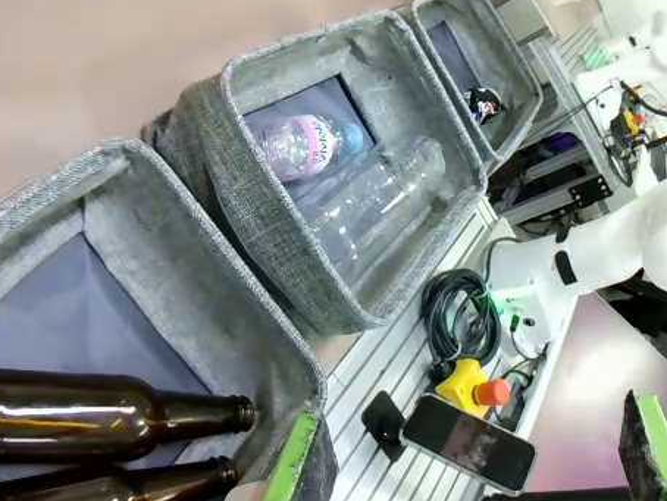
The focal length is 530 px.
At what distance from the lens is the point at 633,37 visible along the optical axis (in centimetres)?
188.6

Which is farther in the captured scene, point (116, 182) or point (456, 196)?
point (456, 196)

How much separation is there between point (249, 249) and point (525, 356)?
653mm

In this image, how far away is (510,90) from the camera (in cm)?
81.5

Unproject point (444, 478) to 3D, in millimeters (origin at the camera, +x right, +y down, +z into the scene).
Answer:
(157, 330, 713)

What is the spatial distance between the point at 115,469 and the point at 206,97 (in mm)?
247

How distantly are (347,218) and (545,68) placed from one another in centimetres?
146.2

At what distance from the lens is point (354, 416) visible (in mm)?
646

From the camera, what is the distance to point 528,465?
1.863 ft

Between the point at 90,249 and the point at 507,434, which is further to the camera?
the point at 507,434

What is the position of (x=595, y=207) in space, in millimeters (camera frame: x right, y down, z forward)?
(1005, -173, 1880)

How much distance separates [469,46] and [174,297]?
64.6cm

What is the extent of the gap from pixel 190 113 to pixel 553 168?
7.022ft

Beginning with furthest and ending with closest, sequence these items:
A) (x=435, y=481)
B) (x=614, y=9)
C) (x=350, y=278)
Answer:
(x=614, y=9) > (x=435, y=481) > (x=350, y=278)

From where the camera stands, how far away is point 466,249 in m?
0.899

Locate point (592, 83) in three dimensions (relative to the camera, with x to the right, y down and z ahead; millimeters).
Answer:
(907, -609, 1678)

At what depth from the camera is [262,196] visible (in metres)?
0.358

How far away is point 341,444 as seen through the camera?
2.031ft

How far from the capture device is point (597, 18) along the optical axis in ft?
6.758

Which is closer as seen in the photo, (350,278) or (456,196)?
(350,278)

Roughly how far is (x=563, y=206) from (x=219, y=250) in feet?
6.217

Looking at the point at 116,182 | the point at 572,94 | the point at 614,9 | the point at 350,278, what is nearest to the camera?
the point at 116,182

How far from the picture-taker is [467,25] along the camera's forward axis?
0.788 metres
